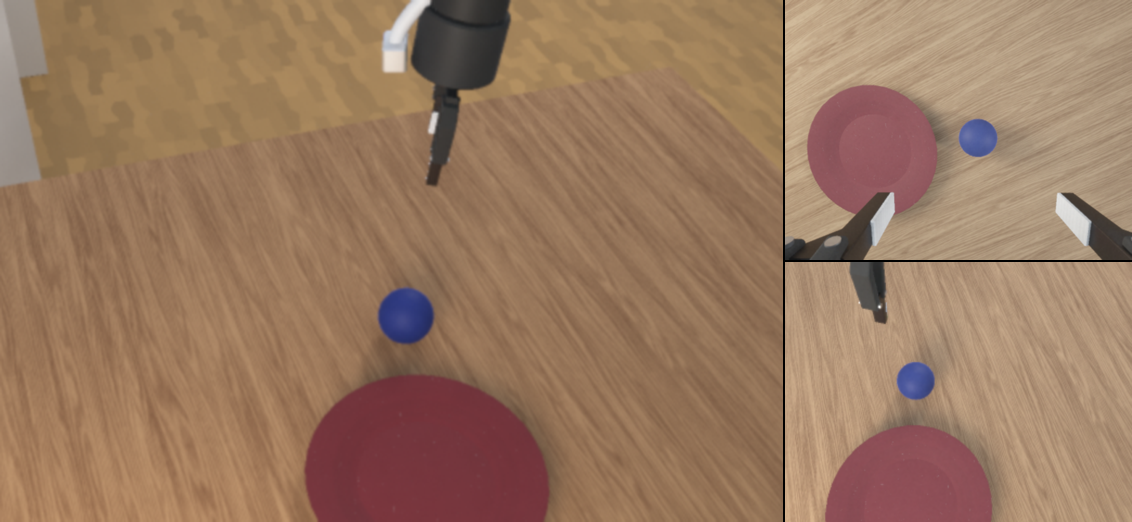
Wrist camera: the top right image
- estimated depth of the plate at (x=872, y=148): 396 mm
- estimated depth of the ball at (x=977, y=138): 315 mm
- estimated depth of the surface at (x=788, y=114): 406 mm
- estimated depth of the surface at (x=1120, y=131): 361 mm
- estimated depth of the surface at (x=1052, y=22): 353 mm
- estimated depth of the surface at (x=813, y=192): 419 mm
